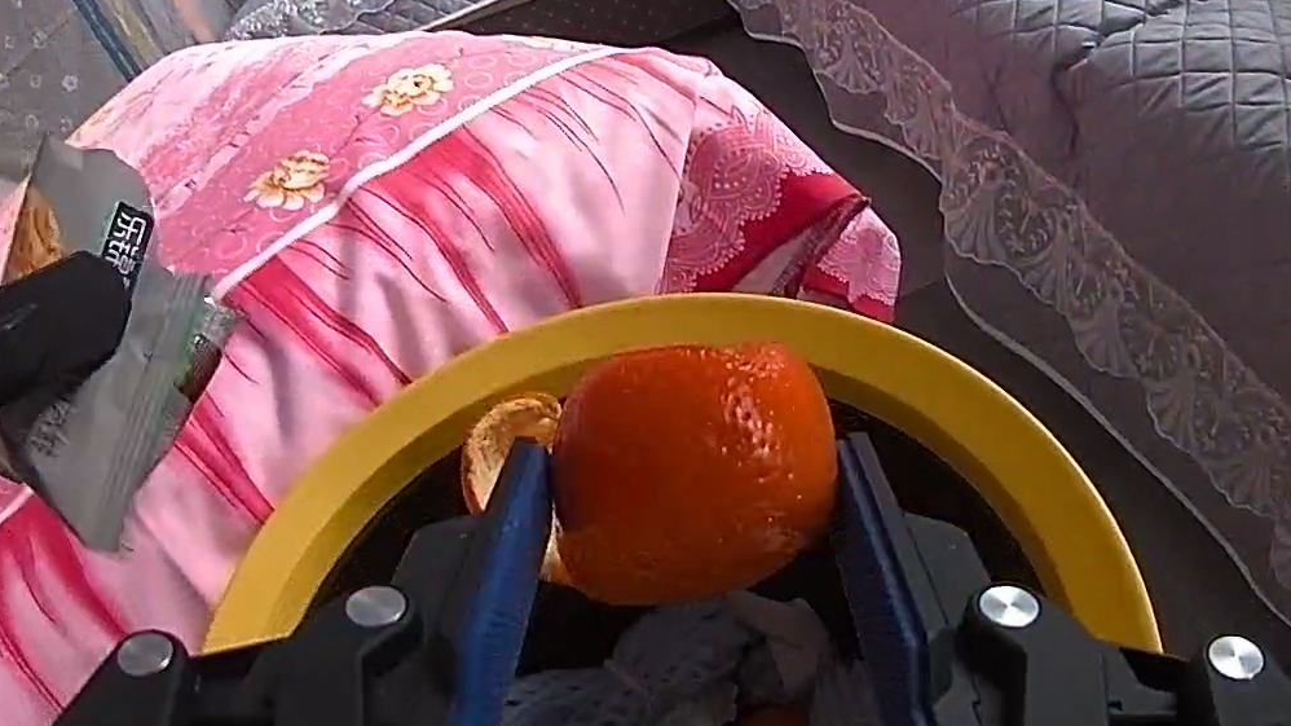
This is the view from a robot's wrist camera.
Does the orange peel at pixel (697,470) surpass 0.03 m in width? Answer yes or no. Yes.
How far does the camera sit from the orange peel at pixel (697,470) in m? Roughly 0.105 m.
